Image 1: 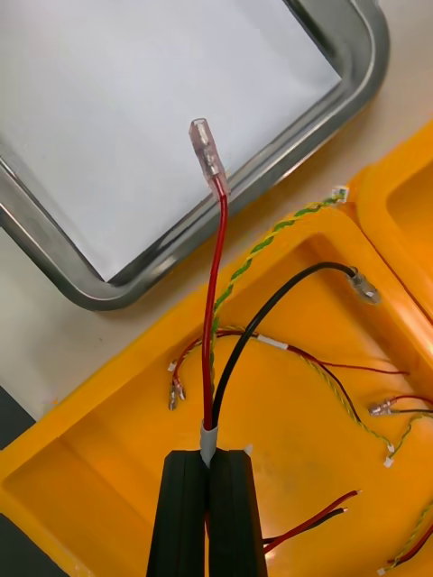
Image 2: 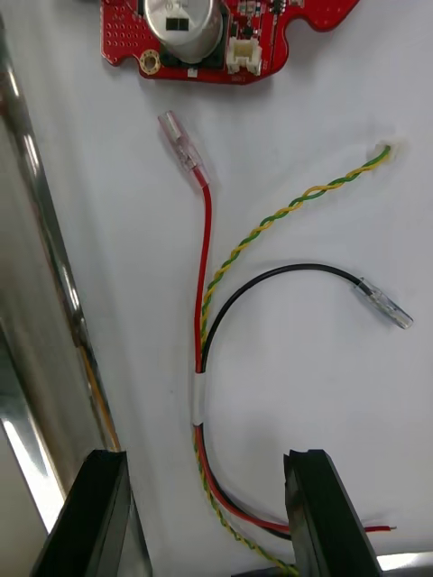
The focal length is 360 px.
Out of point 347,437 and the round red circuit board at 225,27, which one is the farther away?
Point 347,437 lies farther out.
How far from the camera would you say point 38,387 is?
Roughly 10.6 cm.
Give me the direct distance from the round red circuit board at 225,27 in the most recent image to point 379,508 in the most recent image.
~18.7 cm
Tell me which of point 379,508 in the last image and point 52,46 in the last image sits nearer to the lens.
Should be point 52,46 in the last image.
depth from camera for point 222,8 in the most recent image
Approximately 8.8 cm.
